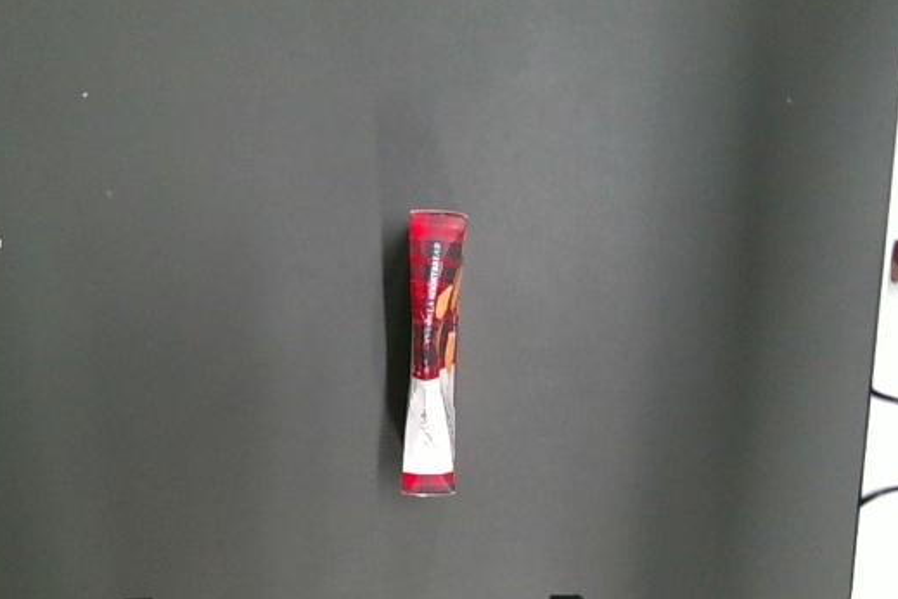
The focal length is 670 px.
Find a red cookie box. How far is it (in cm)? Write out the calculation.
Pixel: (431, 352)
Endpoints: (429, 496), (438, 211)
Size in pixels = sqrt((438 - 429)^2 + (496 - 211)^2) = 285 px
Real size: about 21.2 cm
Depth = focal length * real size / size in pixels = 670 * 21.2 / 285 = 49.8 cm
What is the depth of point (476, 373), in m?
0.600
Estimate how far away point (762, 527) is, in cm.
61.9
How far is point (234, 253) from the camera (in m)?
0.586
